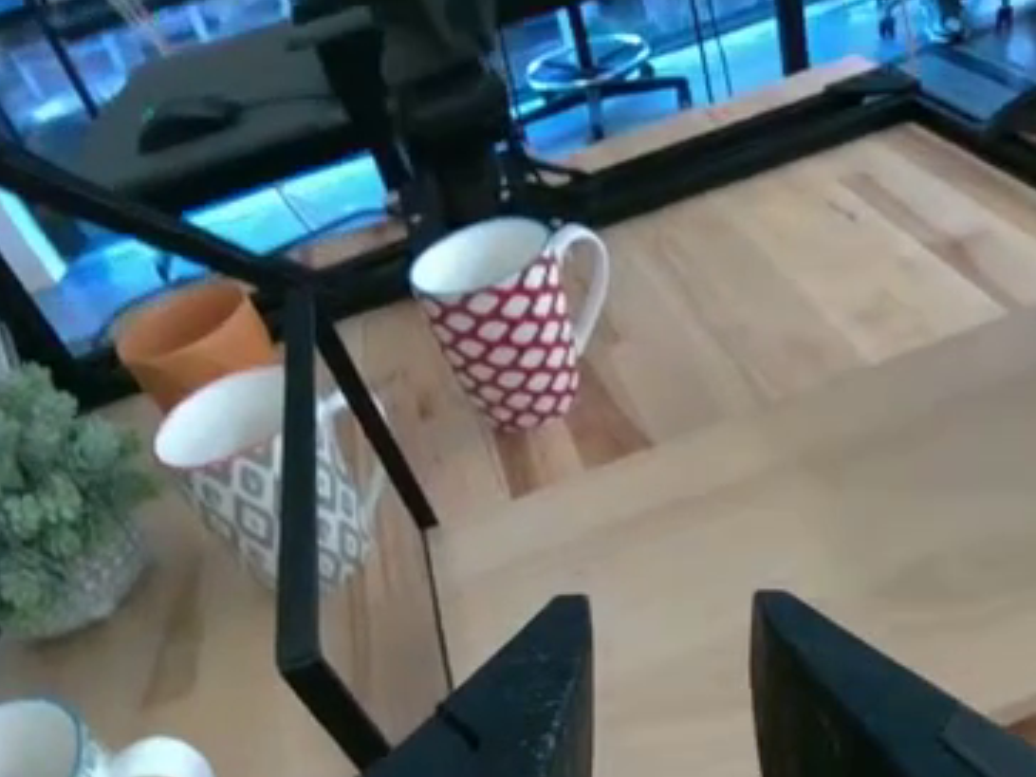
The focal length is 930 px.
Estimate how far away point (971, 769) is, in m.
0.065
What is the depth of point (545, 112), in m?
3.304
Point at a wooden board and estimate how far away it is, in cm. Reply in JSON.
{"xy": [997, 499], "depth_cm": 37.6}
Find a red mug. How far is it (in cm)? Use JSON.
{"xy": [490, 291], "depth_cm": 50.3}
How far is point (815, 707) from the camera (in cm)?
8.1
